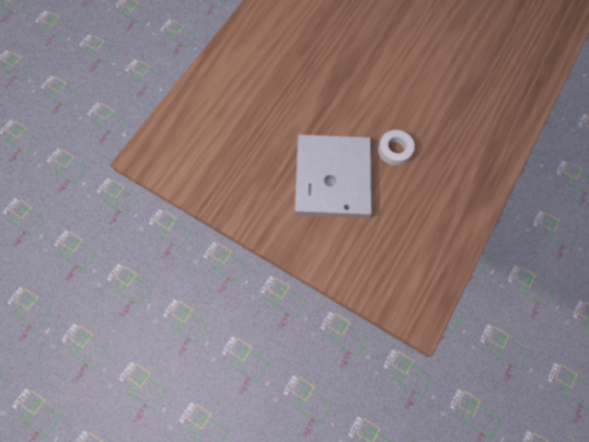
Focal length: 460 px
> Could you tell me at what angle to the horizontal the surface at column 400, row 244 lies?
roughly 0°
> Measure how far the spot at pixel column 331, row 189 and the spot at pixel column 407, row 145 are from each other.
roughly 15.2 centimetres
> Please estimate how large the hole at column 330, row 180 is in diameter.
roughly 2.1 centimetres
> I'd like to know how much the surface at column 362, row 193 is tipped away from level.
roughly 0°
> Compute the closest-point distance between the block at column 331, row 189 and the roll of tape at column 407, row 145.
roughly 1.7 centimetres
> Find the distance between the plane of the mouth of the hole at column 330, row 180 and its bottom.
roughly 1.5 centimetres
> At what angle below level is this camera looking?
roughly 71°
